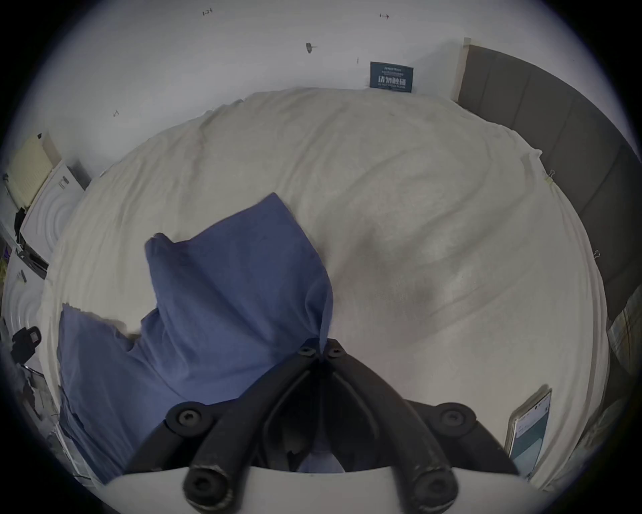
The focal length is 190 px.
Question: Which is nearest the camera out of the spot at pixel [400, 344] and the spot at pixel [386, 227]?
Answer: the spot at pixel [400, 344]

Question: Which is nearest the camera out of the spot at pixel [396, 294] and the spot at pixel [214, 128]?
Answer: the spot at pixel [396, 294]

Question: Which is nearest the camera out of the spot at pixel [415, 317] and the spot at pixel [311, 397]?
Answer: the spot at pixel [311, 397]

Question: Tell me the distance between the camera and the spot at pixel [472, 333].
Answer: 11.2 centimetres

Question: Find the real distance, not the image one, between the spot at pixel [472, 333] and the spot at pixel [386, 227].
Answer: 11.7 centimetres

